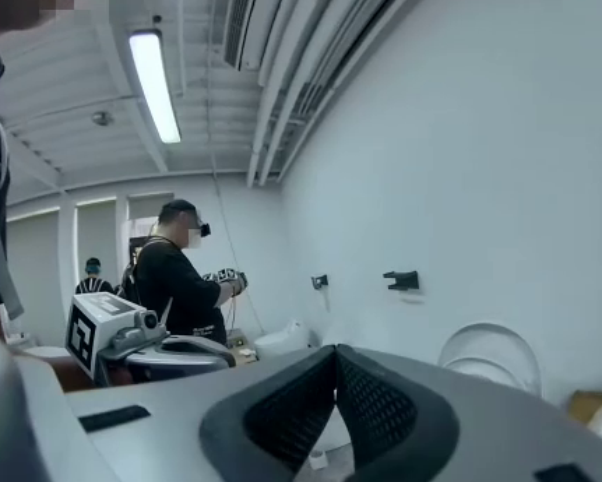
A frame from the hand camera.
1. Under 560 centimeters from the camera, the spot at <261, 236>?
yes
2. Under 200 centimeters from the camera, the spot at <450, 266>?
yes
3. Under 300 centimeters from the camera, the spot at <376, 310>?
yes
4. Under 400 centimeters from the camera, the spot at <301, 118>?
yes
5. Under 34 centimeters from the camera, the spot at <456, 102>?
no
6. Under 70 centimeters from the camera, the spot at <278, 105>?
no
